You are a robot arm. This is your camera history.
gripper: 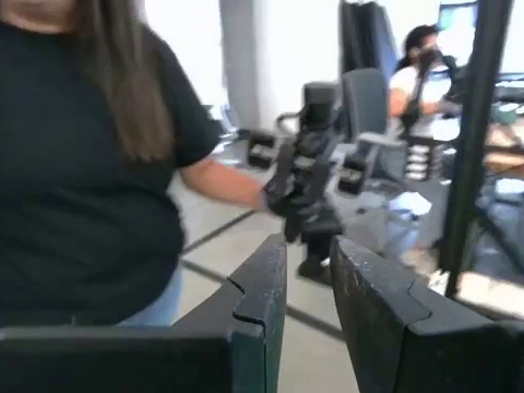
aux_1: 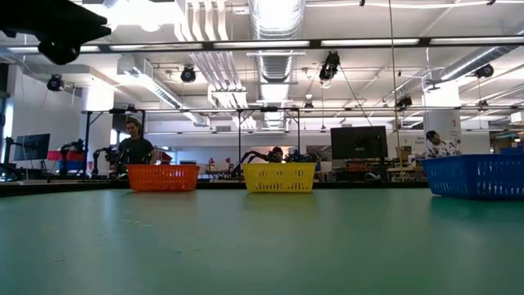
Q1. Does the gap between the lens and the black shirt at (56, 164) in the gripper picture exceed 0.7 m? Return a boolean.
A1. false

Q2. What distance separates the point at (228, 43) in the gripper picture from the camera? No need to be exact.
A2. 3.73 m

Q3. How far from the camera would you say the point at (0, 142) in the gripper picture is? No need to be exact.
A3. 0.42 m

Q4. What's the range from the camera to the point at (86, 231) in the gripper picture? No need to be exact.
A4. 0.50 m

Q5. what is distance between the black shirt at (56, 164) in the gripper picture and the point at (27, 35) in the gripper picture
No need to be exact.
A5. 0.15 m

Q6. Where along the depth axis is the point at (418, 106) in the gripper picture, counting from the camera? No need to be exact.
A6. 1.67 m

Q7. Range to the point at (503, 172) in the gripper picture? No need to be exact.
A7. 1.35 m

